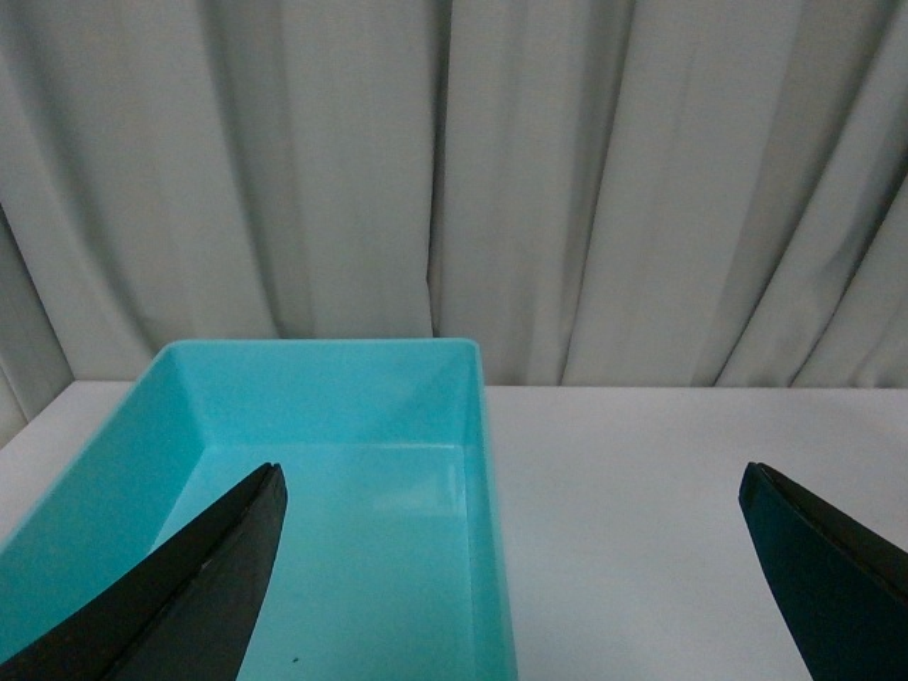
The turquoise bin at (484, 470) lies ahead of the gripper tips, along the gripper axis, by 6.8 inches.
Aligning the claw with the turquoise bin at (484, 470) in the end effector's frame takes 0.4 inches to the right and 6.1 inches down.
